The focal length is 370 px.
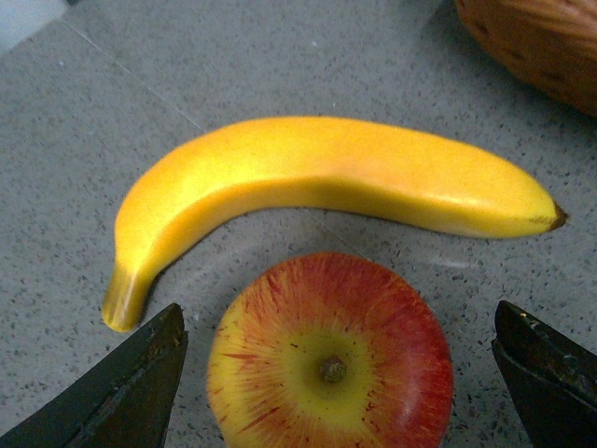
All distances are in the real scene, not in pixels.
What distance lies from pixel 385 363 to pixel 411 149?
93 mm

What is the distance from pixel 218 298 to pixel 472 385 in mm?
111

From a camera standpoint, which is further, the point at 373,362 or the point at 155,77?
the point at 155,77

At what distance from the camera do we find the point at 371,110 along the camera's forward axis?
206 millimetres

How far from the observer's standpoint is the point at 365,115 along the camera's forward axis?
0.21 m

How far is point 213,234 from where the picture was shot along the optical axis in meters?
0.19

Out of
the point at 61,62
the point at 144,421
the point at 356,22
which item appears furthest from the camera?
the point at 61,62

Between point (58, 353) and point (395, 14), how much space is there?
0.27 metres

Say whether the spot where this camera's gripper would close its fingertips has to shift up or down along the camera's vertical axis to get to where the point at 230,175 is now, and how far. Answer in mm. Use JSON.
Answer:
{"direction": "up", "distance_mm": 45}

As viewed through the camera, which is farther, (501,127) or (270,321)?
(501,127)

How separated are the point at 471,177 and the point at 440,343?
77mm

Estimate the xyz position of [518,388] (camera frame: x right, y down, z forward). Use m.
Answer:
(0.052, 0.038, 0.088)

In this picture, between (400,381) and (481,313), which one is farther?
(481,313)

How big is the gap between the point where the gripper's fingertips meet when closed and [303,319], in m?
0.009

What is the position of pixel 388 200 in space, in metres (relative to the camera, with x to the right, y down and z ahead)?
(0.037, -0.012, 0.152)

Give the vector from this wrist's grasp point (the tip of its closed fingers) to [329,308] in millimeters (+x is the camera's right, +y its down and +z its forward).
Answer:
(-1, -1, -4)

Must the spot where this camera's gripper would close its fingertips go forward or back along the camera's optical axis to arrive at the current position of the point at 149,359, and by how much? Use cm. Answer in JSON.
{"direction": "back", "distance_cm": 2.4}

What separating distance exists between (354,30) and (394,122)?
0.08 metres

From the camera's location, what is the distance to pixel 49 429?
60 mm

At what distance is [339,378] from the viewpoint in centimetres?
9.0

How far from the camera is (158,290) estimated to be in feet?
0.58

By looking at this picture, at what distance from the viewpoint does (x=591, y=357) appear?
0.246ft

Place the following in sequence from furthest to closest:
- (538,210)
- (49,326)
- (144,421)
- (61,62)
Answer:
(61,62)
(49,326)
(538,210)
(144,421)

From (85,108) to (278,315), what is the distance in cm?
21.9

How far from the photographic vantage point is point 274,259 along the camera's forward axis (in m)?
0.17

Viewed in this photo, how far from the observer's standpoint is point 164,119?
225 mm

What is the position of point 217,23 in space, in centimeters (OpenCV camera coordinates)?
(-5.6, -14.4, 25.9)
